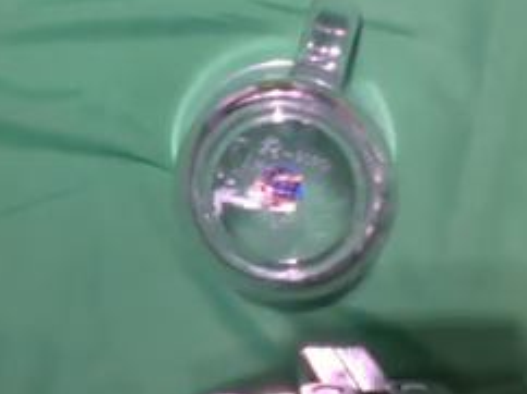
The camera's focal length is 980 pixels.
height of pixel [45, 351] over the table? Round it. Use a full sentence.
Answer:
Relative to the table, the height of pixel [45, 351] is 0 in.
